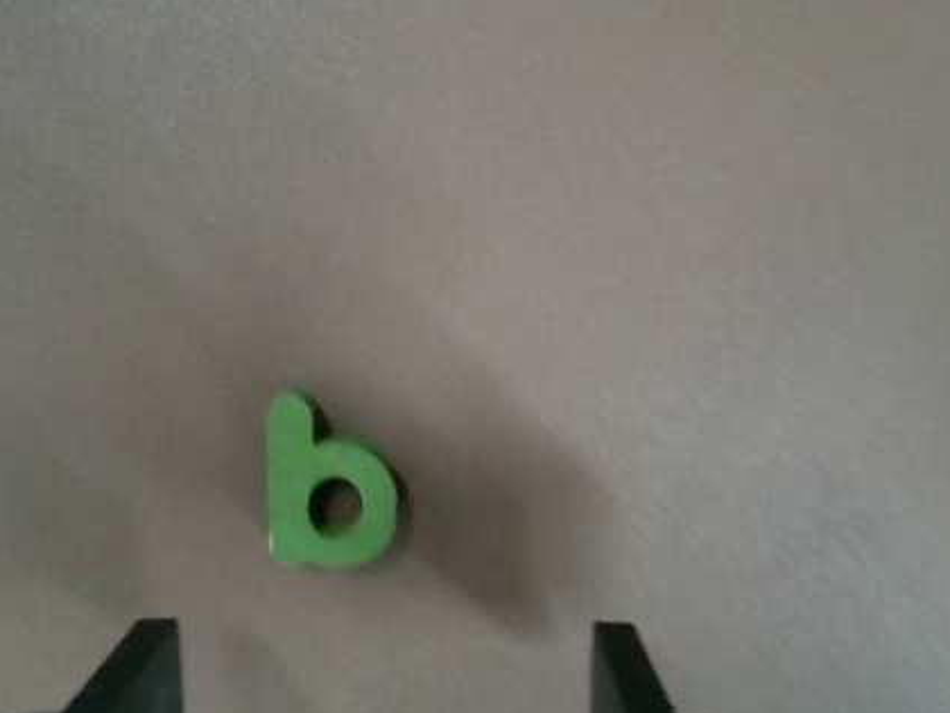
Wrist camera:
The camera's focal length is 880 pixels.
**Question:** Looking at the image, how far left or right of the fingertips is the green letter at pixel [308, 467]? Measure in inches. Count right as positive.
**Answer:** -0.5

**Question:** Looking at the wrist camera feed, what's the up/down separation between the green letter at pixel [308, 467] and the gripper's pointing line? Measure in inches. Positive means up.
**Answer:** +1.6

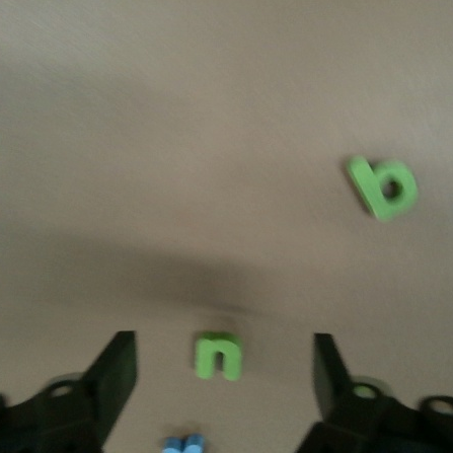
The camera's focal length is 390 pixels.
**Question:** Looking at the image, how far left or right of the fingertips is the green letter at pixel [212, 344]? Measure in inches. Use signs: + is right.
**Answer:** -0.3

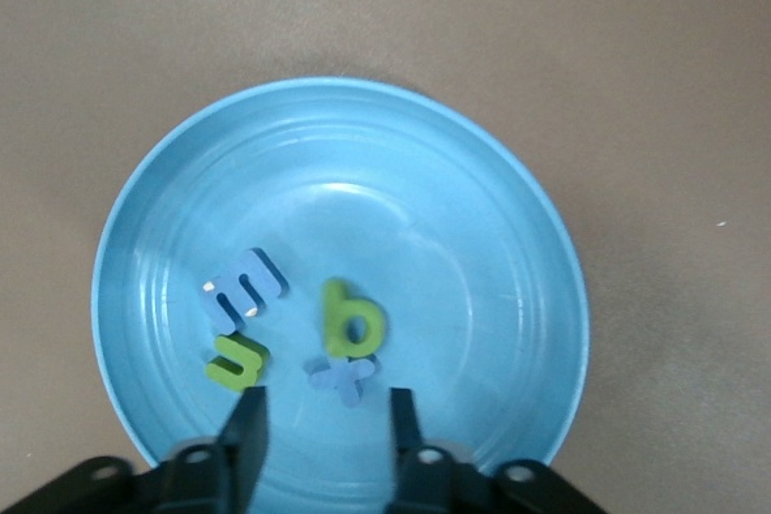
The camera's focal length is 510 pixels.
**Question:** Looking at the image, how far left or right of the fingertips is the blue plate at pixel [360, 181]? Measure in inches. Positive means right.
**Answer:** +0.5

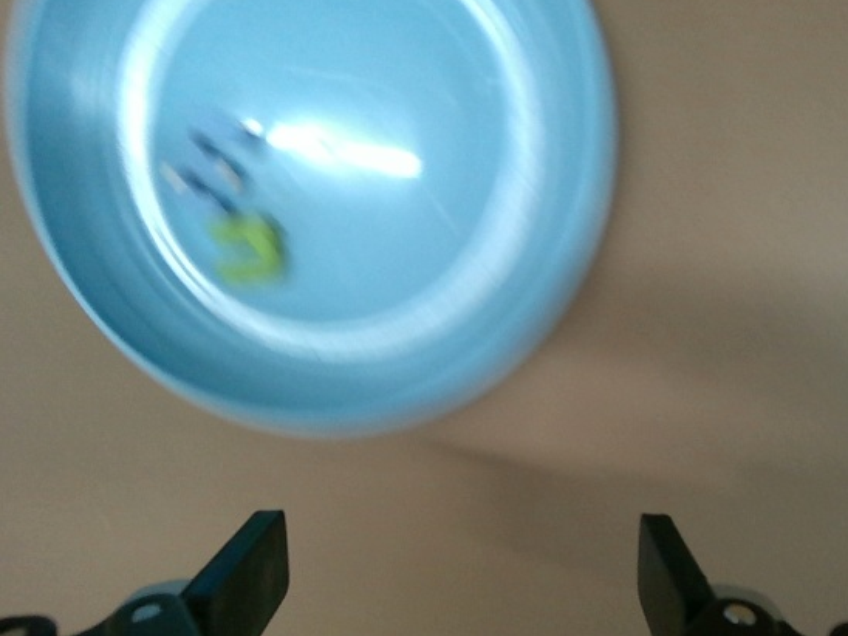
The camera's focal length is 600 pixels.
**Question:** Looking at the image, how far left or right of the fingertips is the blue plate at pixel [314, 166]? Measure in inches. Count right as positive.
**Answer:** -2.2

